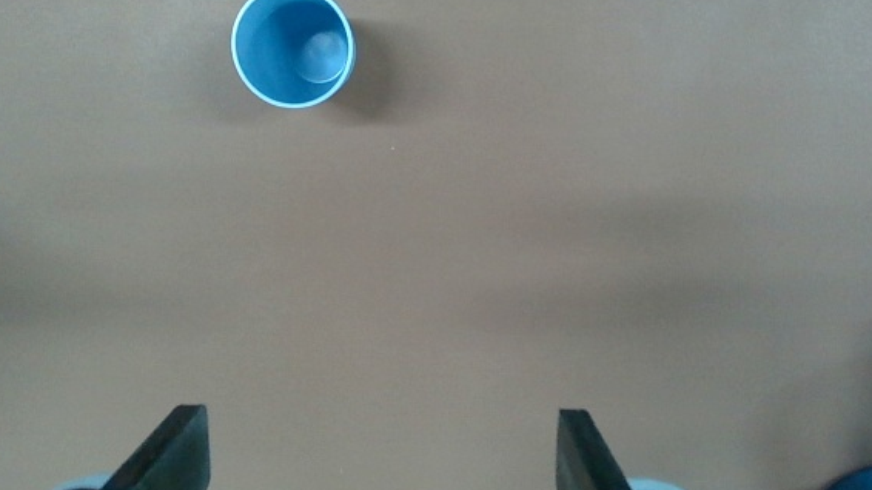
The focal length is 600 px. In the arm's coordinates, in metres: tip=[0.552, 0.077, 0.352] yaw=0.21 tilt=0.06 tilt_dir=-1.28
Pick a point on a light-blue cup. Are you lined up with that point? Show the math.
Light-blue cup: at (291, 31)
Spot straight below the gripper: (408, 203)
Gap right in the image ≈ -0.089 m
Gap up in the image ≈ 0.141 m
Image right, in the arm's axes = (cos(yaw), sin(yaw)) = (cos(0.21), sin(0.21)) = (0.978, 0.208)
Image up, in the arm's axes = (-sin(yaw), cos(yaw)) = (-0.208, 0.978)
Move = gap right × image right + gap up × image up = -0.089 × (0.978, 0.208) + 0.141 × (-0.208, 0.978) = (-0.116, 0.119) m
Goal = tip + move = (0.552, 0.077) + (-0.116, 0.119) = (0.436, 0.196) m
Length of the move = √((-0.116)² + 0.119²) = 0.166 m
Lined up (within 0.02 m)? 0.166 ≥ 0.02, so no
